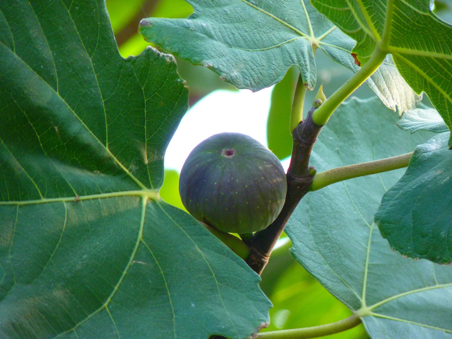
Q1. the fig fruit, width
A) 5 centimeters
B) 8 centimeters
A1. A) 5 centimeters

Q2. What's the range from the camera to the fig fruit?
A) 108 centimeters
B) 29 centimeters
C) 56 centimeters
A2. B) 29 centimeters

